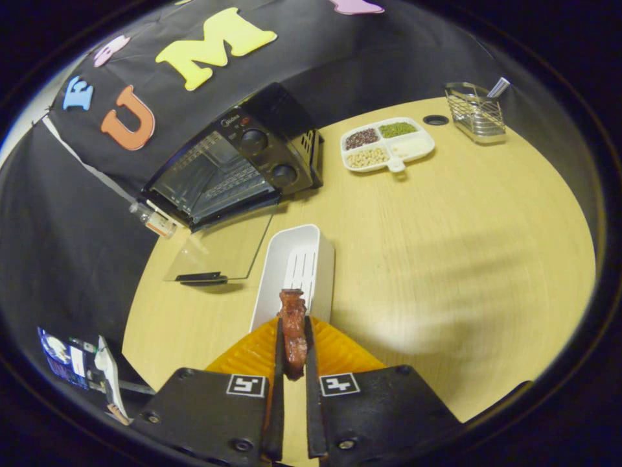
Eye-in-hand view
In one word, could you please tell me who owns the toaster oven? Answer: Unknown
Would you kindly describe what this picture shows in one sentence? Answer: A gripper holds a reddish-brown item above a white slotted container on a wooden table, with an open toaster oven, a divided dish and a wire basket nearby.
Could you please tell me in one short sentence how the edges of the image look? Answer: The edges are dark and curved, as if seen through a fisheye lens.
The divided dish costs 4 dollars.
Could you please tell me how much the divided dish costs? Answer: 4 dollars
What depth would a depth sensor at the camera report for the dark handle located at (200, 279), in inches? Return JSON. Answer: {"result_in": 11.3}
